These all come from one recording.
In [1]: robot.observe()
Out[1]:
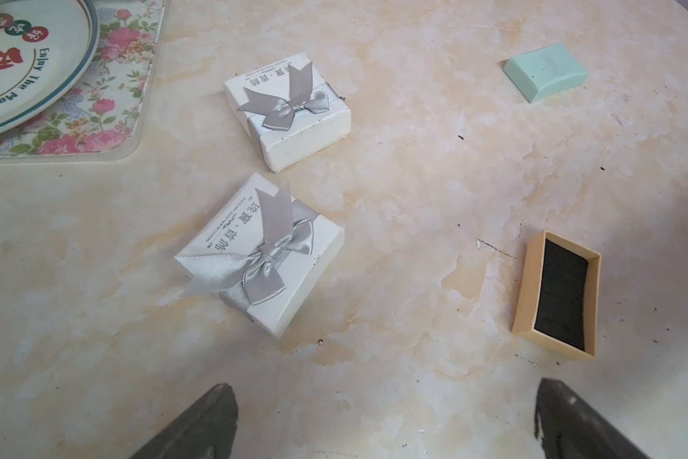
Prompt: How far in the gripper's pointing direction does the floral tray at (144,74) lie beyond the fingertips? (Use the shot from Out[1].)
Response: 24.2 cm more.

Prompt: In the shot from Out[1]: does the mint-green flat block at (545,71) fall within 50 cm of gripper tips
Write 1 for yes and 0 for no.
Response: 1

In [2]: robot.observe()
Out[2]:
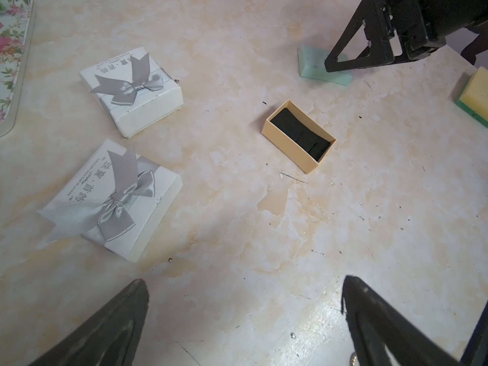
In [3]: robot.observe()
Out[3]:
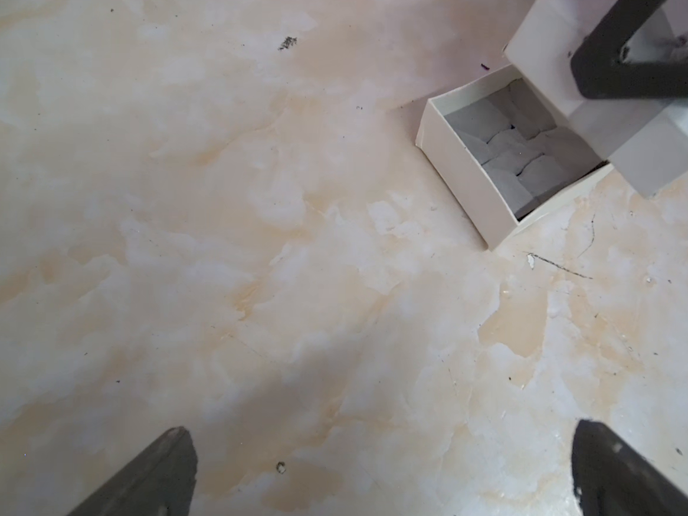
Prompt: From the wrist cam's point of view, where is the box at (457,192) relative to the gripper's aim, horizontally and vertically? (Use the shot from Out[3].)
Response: Move 4.0 cm to the right and 0.9 cm up.

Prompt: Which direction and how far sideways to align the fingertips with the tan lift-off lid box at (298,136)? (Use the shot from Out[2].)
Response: About 6.8 cm to the right, I think.

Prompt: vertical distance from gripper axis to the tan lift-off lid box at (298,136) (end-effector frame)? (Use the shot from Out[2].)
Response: 1.3 cm up relative to the gripper axis.

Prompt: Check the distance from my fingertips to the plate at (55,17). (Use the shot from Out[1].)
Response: It measures 40.2 cm.

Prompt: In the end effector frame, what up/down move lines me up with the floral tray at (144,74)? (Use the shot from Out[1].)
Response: 7.1 cm up.

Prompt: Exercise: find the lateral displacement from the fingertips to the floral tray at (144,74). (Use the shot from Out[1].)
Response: It comes to 21.2 cm to the left.

